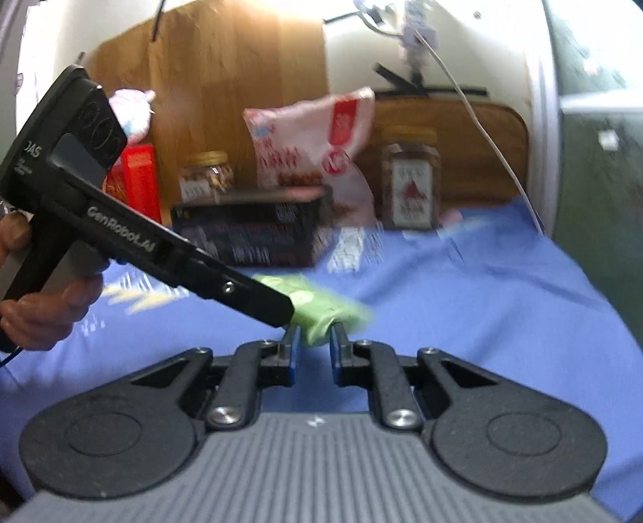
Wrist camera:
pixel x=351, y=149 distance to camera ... 44.5 cm.
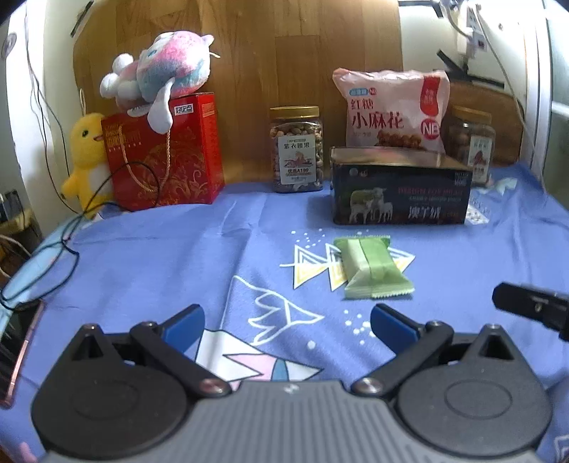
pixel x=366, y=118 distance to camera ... 43.4 cm.
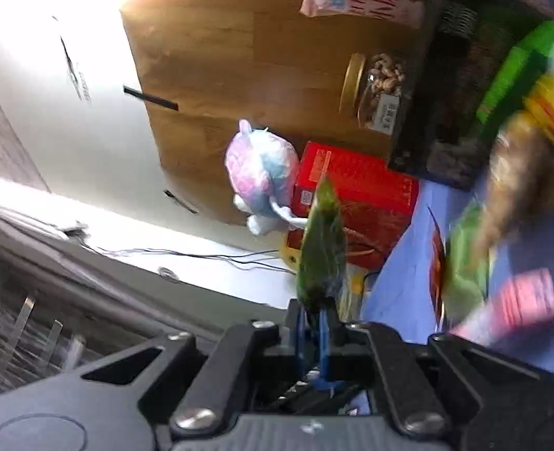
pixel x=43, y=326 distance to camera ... 229.4 cm.
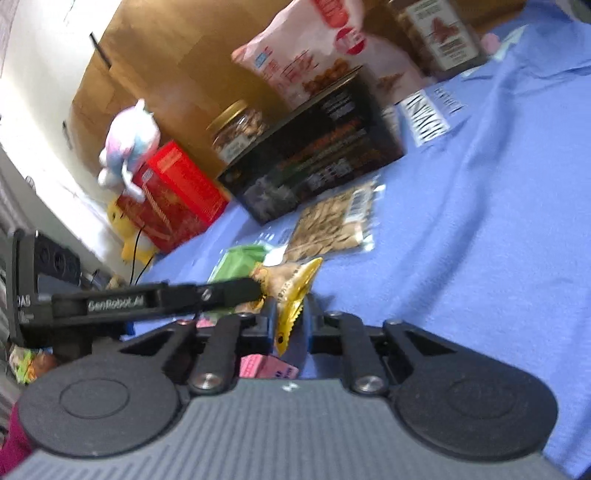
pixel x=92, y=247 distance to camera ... 75.5 cm.
